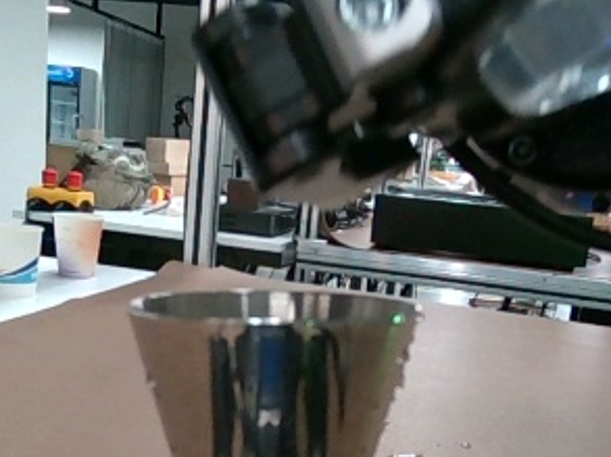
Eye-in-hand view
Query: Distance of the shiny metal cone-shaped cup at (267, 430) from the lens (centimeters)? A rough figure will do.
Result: Around 11 centimeters
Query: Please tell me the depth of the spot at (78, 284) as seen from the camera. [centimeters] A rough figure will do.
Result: Around 111 centimeters
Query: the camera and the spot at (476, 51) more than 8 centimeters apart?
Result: Yes
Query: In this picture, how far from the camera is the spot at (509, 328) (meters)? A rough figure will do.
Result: Around 1.05 meters
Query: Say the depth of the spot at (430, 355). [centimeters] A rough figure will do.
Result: Around 86 centimeters
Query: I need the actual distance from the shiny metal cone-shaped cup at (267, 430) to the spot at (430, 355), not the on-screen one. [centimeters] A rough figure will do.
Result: Around 78 centimeters
